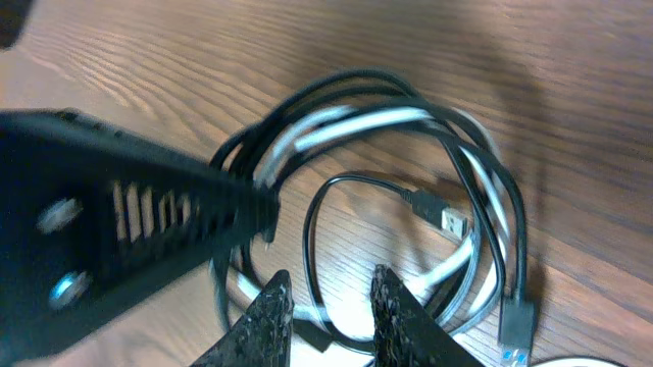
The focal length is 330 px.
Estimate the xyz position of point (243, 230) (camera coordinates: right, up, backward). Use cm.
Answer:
(-2.8, -1.7, -11.6)

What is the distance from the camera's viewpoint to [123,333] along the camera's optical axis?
33.0 centimetres

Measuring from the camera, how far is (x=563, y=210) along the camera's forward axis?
0.545ft

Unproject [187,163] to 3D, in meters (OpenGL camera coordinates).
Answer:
(-0.044, 0.006, -0.107)

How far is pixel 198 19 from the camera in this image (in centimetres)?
33.7

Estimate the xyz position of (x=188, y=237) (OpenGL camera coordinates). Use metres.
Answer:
(-0.044, -0.018, -0.107)

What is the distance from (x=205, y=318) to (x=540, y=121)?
280 mm

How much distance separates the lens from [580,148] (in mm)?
166

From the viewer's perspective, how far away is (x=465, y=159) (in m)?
0.186

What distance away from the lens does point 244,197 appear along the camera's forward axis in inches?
4.45

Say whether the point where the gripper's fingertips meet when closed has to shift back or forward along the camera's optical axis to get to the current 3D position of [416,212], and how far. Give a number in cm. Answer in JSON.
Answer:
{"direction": "forward", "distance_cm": 10.7}

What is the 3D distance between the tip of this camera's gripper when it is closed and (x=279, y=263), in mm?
159

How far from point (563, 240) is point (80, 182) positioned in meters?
0.202

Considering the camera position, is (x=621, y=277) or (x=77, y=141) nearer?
(x=77, y=141)

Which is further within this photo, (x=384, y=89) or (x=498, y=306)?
(x=384, y=89)

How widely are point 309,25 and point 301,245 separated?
0.172 m

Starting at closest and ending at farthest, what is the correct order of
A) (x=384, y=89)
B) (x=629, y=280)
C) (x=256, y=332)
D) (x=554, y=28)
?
(x=256, y=332) → (x=629, y=280) → (x=554, y=28) → (x=384, y=89)

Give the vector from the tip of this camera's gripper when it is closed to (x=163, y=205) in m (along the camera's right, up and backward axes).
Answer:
(-0.049, 0.028, -0.008)

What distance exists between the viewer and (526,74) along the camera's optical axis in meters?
0.183

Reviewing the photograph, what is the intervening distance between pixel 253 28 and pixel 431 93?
177 mm

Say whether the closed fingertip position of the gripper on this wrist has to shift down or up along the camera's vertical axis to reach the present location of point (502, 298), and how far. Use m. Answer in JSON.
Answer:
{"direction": "down", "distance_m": 0.026}

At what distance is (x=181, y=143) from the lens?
0.323m

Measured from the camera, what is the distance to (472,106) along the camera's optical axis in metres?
0.195

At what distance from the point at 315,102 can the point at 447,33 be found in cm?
9.9

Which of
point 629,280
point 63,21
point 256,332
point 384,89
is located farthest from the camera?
point 63,21

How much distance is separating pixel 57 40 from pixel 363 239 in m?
0.584

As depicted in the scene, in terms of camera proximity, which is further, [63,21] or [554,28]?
[63,21]
